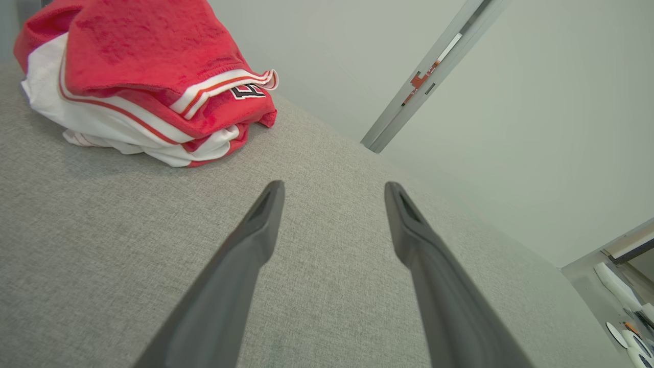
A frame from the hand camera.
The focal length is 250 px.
the point at (568,299) z distance from camera - 48 cm.
the point at (547,185) camera range - 80 cm.
range to the point at (353,195) - 32 cm.
range to the point at (104,266) - 15 cm.
the point at (587,341)-the point at (535,228) closer to camera - The point at (587,341).
camera-to-point at (405,286) distance - 26 cm.
